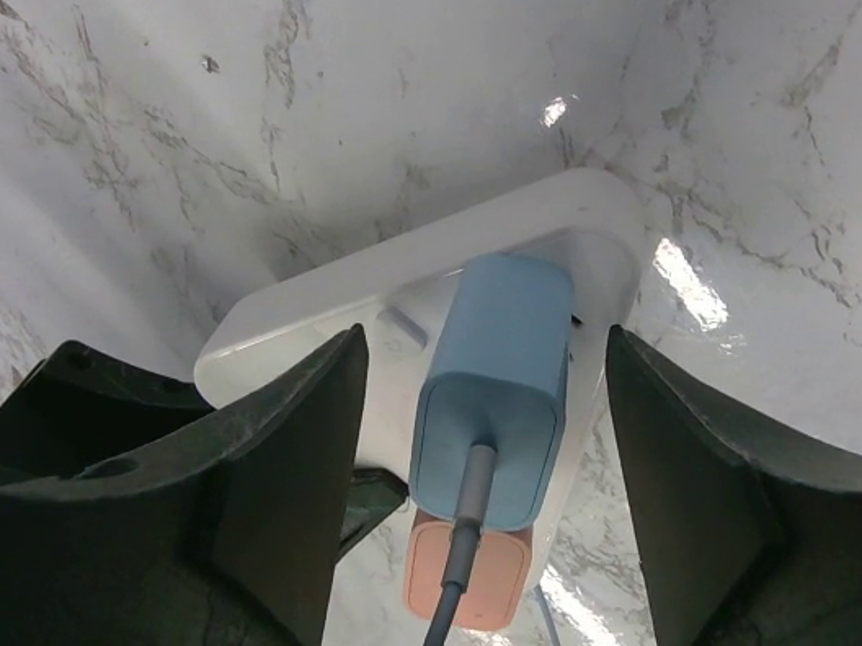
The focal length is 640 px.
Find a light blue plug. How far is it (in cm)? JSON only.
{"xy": [493, 385], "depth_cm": 12.0}
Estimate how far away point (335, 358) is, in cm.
12.3
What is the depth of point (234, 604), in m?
0.074
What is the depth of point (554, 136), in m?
0.169
